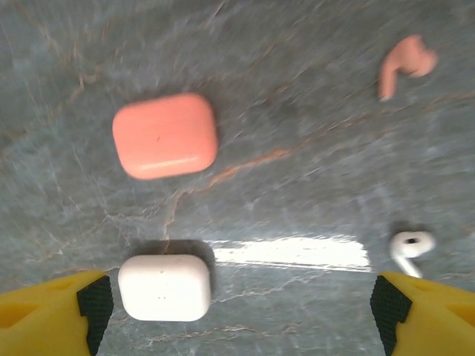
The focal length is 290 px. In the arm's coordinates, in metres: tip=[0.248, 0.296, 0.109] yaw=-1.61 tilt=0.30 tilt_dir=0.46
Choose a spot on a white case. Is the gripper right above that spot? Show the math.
White case: at (164, 286)
Where the gripper would land: (263, 204)
Error right in the picture: about -0.059 m
Error up in the picture: about -0.049 m
Picture right, in the arm's axes = (cos(yaw), sin(yaw)) = (cos(-1.61), sin(-1.61)) = (-0.039, -0.999)
Picture up, in the arm's axes = (-sin(yaw), cos(yaw)) = (0.999, -0.039)
Move = error right * picture right + error up * picture up = -0.059 * (-0.039, -0.999) + (-0.049) * (0.999, -0.039) = (-0.047, 0.061) m
Target = tip + move = (0.248, 0.296) + (-0.047, 0.061) = (0.201, 0.357) m
Length of the move = sqrt((-0.047)^2 + 0.061^2) = 0.077 m
Lined up (within 0.02 m)? 0.077 >= 0.02, so no
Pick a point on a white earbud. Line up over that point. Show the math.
White earbud: at (410, 248)
Where the gripper would land: (263, 204)
Error right in the picture: about 0.086 m
Error up in the picture: about -0.022 m
Picture right, in the arm's axes = (cos(yaw), sin(yaw)) = (cos(-1.61), sin(-1.61)) = (-0.039, -0.999)
Picture up, in the arm's axes = (-sin(yaw), cos(yaw)) = (0.999, -0.039)
Move = error right * picture right + error up * picture up = 0.086 * (-0.039, -0.999) + (-0.022) * (0.999, -0.039) = (-0.025, -0.085) m
Target = tip + move = (0.248, 0.296) + (-0.025, -0.085) = (0.223, 0.211) m
Length of the move = sqrt((-0.025)^2 + (-0.085)^2) = 0.089 m
Lined up before the move (within 0.02 m)? 0.089 >= 0.02, so no
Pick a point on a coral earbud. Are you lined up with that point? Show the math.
Coral earbud: at (404, 66)
Where the gripper would land: (263, 204)
Error right in the picture: about 0.074 m
Error up in the picture: about 0.079 m
Picture right, in the arm's axes = (cos(yaw), sin(yaw)) = (cos(-1.61), sin(-1.61)) = (-0.039, -0.999)
Picture up, in the arm's axes = (-sin(yaw), cos(yaw)) = (0.999, -0.039)
Move = error right * picture right + error up * picture up = 0.074 * (-0.039, -0.999) + 0.079 * (0.999, -0.039) = (0.076, -0.077) m
Target = tip + move = (0.248, 0.296) + (0.076, -0.077) = (0.324, 0.219) m
Length of the move = sqrt(0.076^2 + (-0.077)^2) = 0.108 m
Lined up (within 0.02 m)? 0.108 >= 0.02, so no
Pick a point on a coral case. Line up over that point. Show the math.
Coral case: at (164, 135)
Where the gripper would land: (263, 204)
Error right in the picture: about -0.054 m
Error up in the picture: about 0.044 m
Picture right, in the arm's axes = (cos(yaw), sin(yaw)) = (cos(-1.61), sin(-1.61)) = (-0.039, -0.999)
Picture up, in the arm's axes = (-sin(yaw), cos(yaw)) = (0.999, -0.039)
Move = error right * picture right + error up * picture up = -0.054 * (-0.039, -0.999) + 0.044 * (0.999, -0.039) = (0.046, 0.052) m
Target = tip + move = (0.248, 0.296) + (0.046, 0.052) = (0.294, 0.348) m
Length of the move = sqrt(0.046^2 + 0.052^2) = 0.069 m
Lined up before the move (within 0.02 m)? 0.069 >= 0.02, so no
